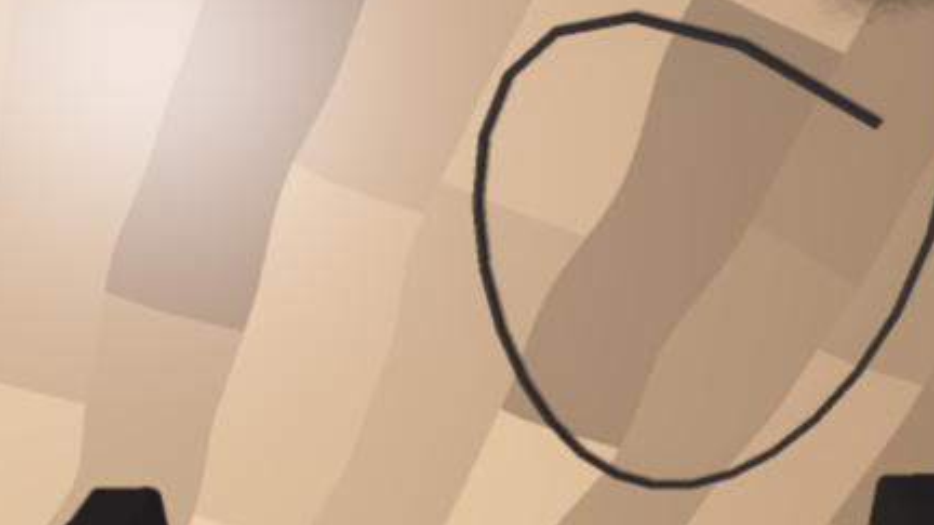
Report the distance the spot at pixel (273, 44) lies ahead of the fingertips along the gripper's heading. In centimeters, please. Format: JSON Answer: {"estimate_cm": 21.0}
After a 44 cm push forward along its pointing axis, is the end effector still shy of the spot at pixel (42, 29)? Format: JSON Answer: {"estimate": false}
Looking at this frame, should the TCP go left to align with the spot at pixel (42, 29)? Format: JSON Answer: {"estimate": true}
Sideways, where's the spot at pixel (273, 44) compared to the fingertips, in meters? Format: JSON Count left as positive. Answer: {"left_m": 0.072}
